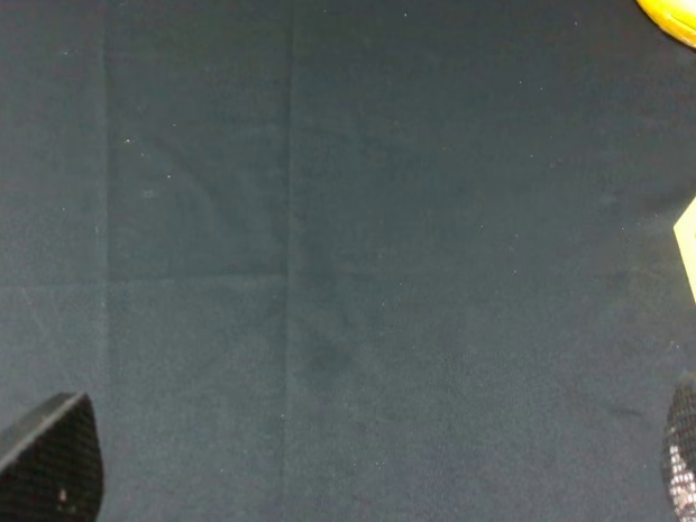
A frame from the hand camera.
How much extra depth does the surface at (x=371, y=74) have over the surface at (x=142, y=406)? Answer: ~12.8 cm
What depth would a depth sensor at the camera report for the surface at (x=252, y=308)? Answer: ~38.4 cm
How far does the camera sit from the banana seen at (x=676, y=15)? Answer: ~48.9 cm
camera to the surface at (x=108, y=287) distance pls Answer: ~38.9 cm
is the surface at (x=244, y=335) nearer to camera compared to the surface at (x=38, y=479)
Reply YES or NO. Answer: NO
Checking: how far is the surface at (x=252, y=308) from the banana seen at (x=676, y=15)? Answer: ~36.6 cm
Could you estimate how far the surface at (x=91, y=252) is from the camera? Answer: ~40.2 cm
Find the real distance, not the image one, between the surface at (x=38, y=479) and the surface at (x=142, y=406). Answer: ~26.9 cm
